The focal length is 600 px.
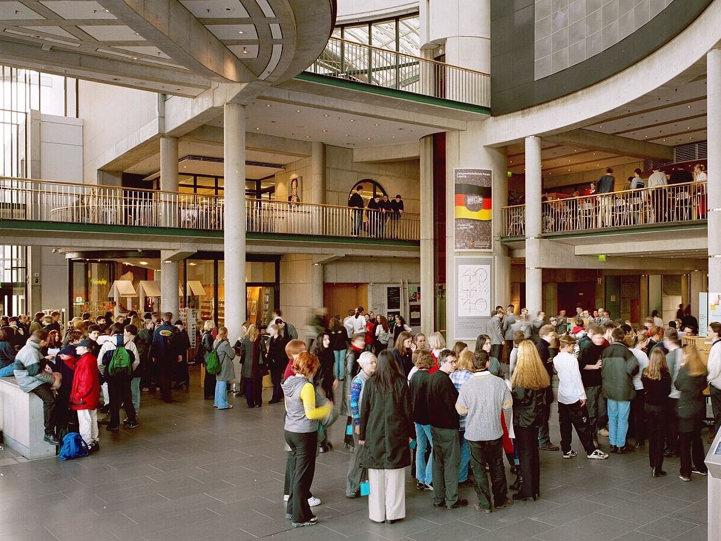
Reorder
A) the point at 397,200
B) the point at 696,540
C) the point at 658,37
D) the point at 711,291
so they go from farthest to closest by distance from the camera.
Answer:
the point at 397,200 → the point at 658,37 → the point at 711,291 → the point at 696,540

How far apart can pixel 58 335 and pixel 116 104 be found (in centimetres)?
1595

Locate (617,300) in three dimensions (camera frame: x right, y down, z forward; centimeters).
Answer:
(1109, 128, 2624)

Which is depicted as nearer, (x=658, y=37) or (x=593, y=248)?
(x=658, y=37)

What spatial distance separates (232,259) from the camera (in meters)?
14.6

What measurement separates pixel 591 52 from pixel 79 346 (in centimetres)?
1499

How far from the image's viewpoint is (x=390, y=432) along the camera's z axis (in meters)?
5.64

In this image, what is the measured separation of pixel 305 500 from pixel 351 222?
51.3 feet

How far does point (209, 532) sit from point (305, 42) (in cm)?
950

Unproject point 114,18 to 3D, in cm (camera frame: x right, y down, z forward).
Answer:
(-423, -433, 1025)

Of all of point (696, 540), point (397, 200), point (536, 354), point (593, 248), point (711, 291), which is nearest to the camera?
point (696, 540)

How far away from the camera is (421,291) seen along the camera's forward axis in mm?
21433

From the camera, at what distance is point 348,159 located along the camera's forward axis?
23.4 meters

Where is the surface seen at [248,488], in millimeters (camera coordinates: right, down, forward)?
(-1281, 2489, 6846)

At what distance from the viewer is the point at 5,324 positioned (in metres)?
10.7

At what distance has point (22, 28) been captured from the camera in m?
11.2

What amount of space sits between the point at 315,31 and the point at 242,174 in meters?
4.53

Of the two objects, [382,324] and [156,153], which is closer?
[382,324]

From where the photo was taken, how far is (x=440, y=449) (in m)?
6.22

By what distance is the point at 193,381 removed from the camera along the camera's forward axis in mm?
14850

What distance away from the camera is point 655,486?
6.91m

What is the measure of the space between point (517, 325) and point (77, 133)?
22388 millimetres

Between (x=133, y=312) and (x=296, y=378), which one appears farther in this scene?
(x=133, y=312)
